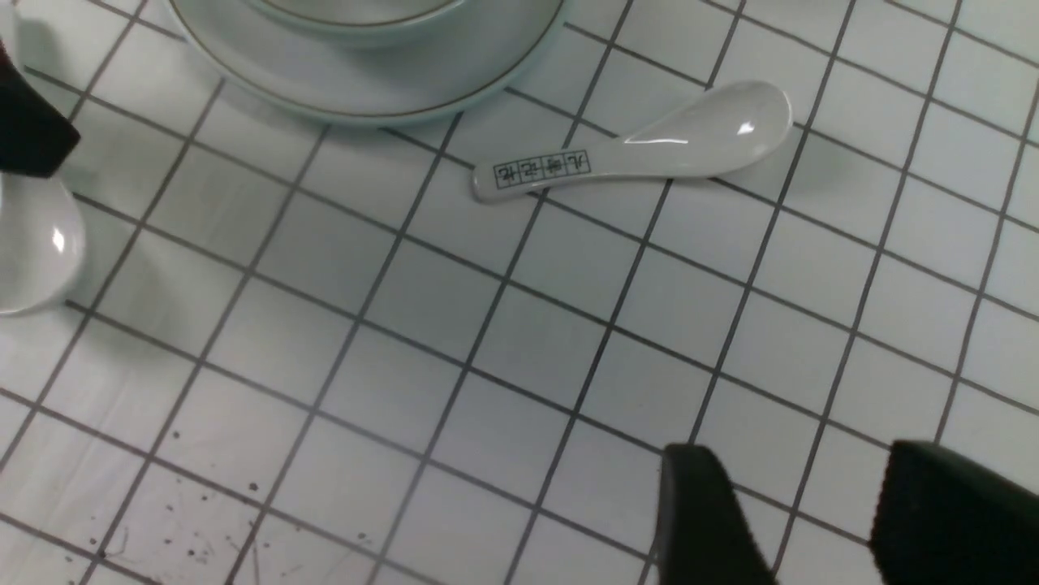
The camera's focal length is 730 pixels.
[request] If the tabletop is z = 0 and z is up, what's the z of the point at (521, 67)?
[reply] Approximately 15 mm
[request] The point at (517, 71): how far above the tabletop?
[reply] Approximately 15 mm
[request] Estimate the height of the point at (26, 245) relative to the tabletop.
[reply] Approximately 0 mm
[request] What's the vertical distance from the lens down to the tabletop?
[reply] Approximately 300 mm
